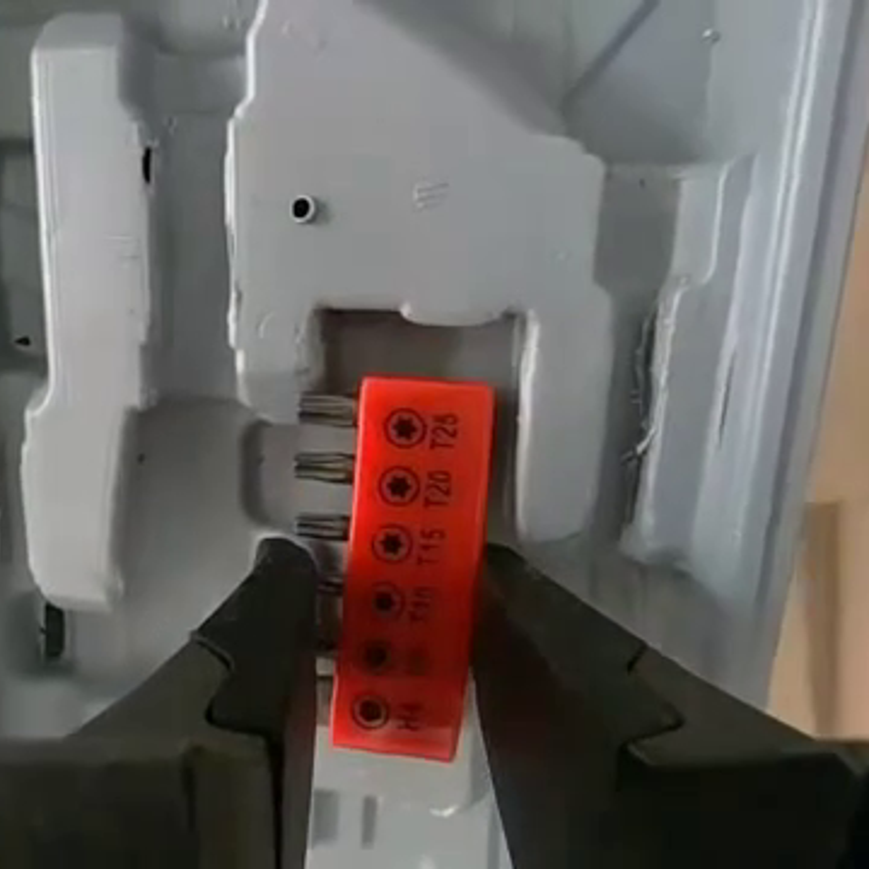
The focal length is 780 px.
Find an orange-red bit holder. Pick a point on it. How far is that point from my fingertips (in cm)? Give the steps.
Where the fingertips would meet: at (393, 578), depth ≈ 11.0 cm
Orange-red bit holder: at (423, 418), depth ≈ 9.2 cm
Ahead = object depth - fingertip depth = 9.2 - 11.0 = -1.8 cm
Right of the fingertips ≈ 0.2 cm
Down from the fingertips ≈ -2.2 cm
Straight-line distance = sqrt(ahead^2 + right^2 + down^2) = sqrt((-1.8)^2 + 0.2^2 + (-2.2)^2) = 2.8 cm
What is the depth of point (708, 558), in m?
0.094
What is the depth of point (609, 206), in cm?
8.9
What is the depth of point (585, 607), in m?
0.083
